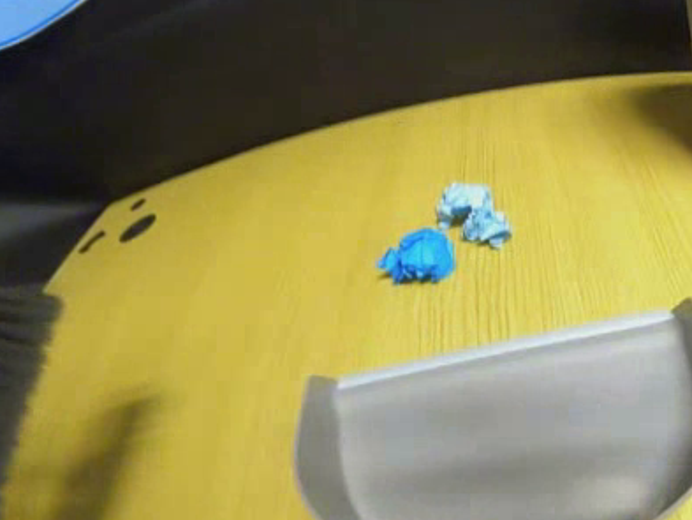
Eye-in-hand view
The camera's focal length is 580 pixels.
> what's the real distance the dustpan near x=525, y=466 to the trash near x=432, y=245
I'd say 181 mm.
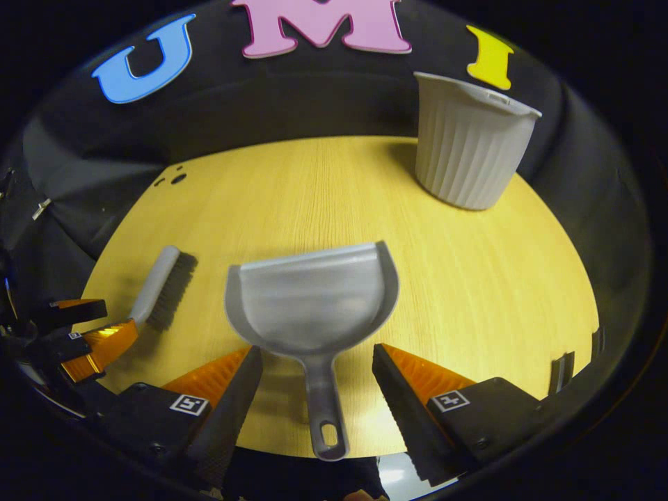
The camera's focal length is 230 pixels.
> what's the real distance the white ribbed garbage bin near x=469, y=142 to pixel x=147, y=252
I'd say 515 mm.
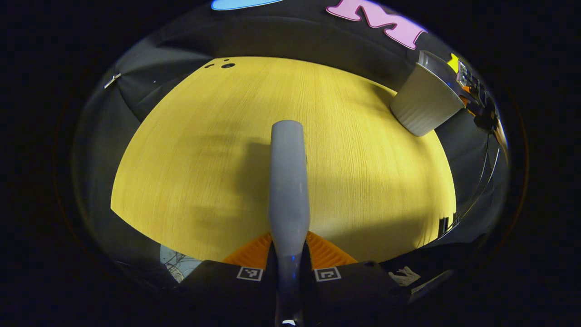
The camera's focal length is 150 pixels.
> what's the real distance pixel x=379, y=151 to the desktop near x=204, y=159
I'd say 302 mm.
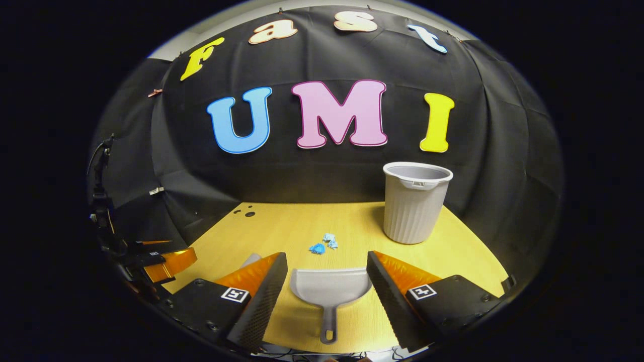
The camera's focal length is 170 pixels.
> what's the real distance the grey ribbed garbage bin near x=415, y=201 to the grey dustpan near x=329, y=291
I'd say 337 mm.
